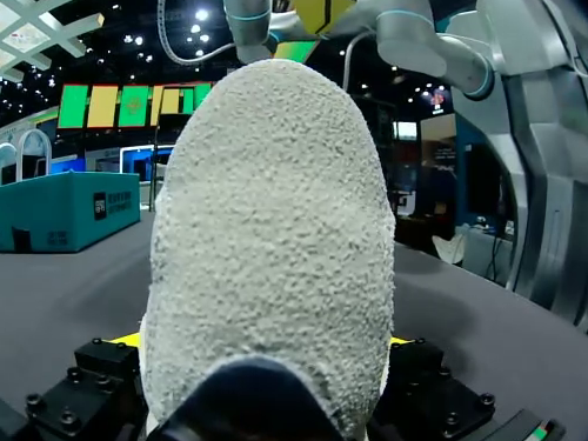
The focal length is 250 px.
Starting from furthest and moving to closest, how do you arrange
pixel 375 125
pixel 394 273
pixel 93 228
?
pixel 375 125, pixel 93 228, pixel 394 273

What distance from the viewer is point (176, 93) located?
2243mm

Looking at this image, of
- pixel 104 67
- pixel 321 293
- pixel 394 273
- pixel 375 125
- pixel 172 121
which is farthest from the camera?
pixel 104 67

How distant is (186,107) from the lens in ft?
8.04

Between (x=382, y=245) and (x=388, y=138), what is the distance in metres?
2.99

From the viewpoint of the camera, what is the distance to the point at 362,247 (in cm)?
5.9

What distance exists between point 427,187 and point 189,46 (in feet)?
17.53

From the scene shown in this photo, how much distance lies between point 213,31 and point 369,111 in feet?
12.31

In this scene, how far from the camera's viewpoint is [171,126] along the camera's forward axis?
2240 millimetres

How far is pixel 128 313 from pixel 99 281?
0.316 ft

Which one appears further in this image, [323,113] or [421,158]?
[421,158]

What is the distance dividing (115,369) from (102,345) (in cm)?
1.4

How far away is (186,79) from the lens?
4.35 m

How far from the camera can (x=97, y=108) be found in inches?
146.67

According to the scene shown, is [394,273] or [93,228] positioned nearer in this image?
[394,273]

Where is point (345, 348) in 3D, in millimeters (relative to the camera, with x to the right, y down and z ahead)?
(13, 29, 52)

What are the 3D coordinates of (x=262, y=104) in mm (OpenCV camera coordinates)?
(-8, -31, 62)

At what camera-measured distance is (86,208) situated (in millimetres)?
333

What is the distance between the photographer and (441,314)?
190 mm

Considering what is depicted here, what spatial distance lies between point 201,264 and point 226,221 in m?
0.01

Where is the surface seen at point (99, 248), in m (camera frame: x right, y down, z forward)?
(-0.338, 0.043, 0.336)

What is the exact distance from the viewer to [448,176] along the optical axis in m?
3.37

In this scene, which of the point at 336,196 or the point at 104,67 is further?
the point at 104,67
